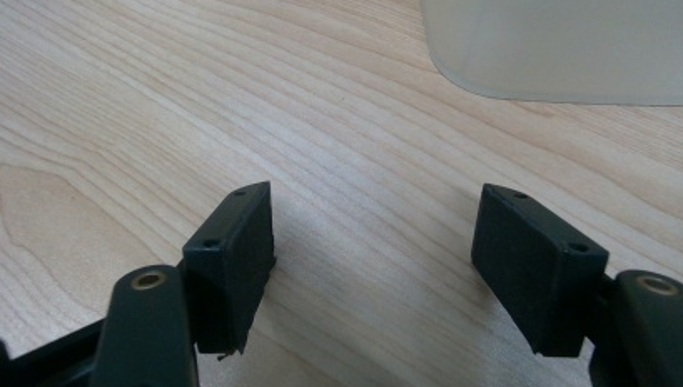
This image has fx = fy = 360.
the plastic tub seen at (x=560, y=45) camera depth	13.0 centimetres
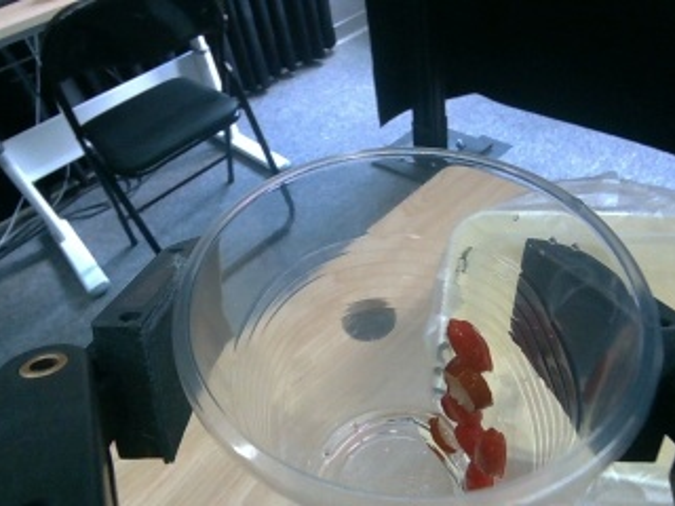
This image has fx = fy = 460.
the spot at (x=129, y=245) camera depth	155.2 centimetres
